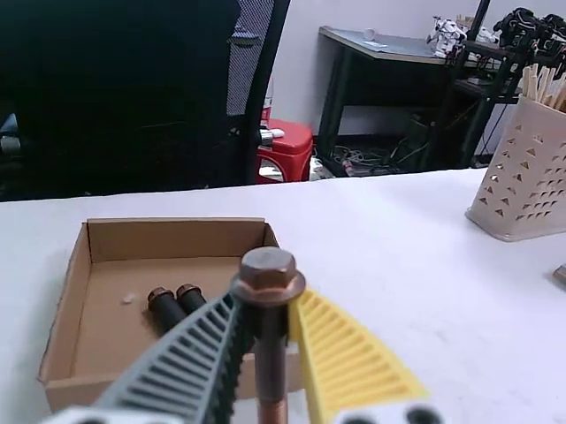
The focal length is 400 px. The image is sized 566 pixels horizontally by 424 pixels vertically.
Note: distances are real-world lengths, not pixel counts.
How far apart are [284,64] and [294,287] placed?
2.067 m

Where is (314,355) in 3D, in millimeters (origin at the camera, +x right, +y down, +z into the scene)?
(7, 33, 93)

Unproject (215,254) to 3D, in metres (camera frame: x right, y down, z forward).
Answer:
(-0.065, 0.041, 0.386)

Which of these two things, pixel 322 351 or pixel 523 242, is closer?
pixel 322 351

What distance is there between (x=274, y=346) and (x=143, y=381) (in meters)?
0.044

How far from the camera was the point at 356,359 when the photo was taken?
0.089 metres

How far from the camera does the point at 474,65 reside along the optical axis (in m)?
1.809

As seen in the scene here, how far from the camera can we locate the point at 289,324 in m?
0.117

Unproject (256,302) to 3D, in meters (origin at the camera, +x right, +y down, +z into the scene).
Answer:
(-0.008, 0.026, 0.114)

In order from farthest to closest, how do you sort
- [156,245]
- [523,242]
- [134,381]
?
[523,242], [156,245], [134,381]

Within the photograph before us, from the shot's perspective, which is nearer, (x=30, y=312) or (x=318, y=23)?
(x=30, y=312)

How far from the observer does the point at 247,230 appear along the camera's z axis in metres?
0.377

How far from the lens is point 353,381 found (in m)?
0.084

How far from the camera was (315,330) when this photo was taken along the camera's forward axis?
10.1cm

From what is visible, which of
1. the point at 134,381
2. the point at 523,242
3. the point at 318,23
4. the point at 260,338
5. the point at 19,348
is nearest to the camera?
the point at 134,381

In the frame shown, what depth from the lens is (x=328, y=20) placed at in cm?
198.8

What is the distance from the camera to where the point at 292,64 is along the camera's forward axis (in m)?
2.043

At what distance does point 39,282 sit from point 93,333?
2.61 inches

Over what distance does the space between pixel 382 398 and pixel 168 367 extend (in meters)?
0.046

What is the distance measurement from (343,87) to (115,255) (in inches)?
74.47

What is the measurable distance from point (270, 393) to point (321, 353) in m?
0.043

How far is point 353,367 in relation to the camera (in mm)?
87
